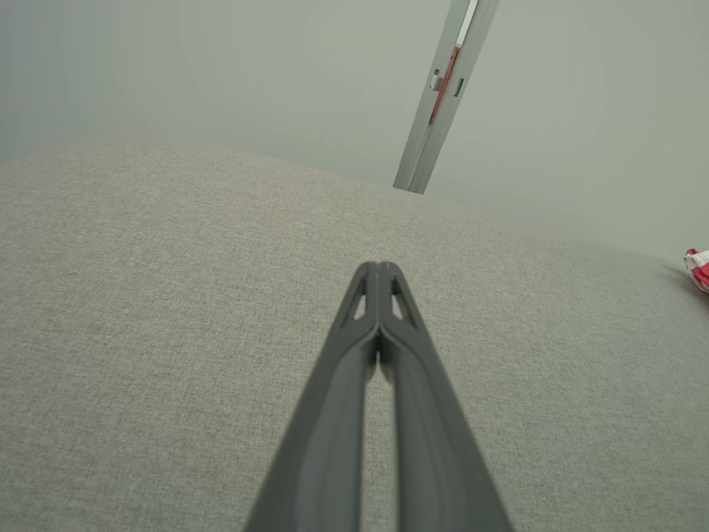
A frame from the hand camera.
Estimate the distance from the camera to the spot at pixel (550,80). 68.9 cm.
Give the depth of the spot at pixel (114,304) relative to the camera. 23.7 cm.
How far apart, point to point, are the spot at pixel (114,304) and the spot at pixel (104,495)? 11.5 cm.
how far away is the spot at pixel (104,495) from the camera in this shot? 16.6 cm.
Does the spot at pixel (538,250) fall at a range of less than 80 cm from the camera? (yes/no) Yes.
